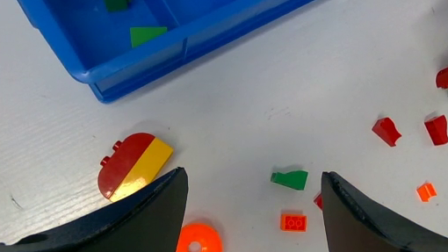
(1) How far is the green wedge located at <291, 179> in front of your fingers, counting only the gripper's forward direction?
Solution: About 10.4cm along the axis.
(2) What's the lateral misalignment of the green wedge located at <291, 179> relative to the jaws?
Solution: 2.9cm to the right or so.
